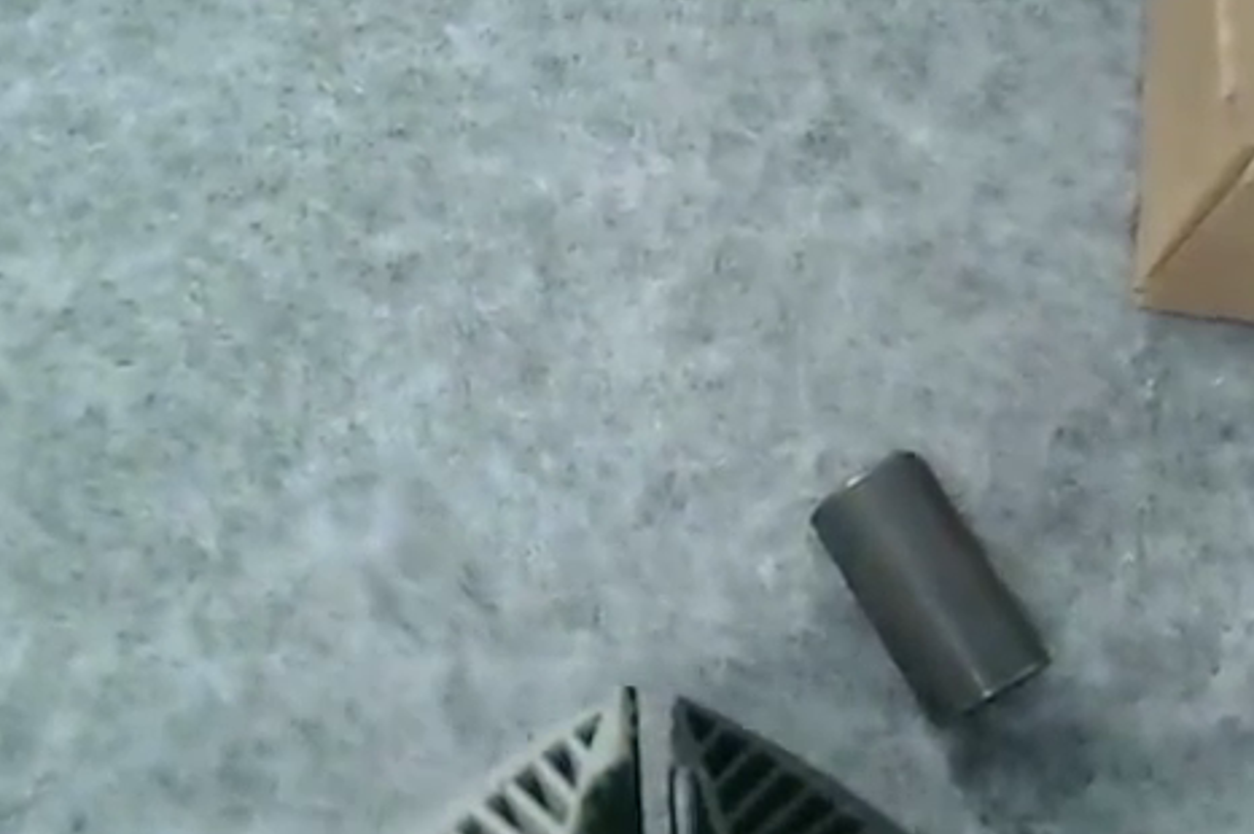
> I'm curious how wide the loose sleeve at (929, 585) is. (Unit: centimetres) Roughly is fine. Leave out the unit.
2
